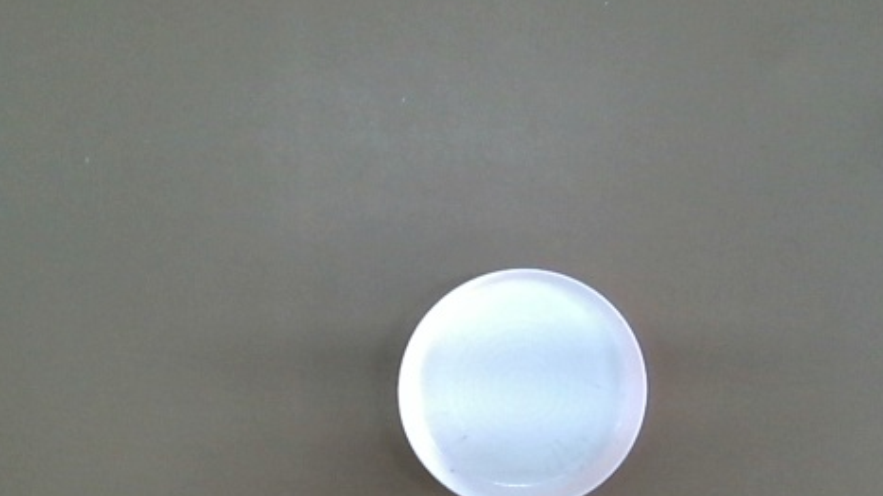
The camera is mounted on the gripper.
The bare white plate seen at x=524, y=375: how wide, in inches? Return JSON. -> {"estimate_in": 7.3}
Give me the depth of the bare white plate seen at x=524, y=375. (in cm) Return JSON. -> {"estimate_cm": 55.8}
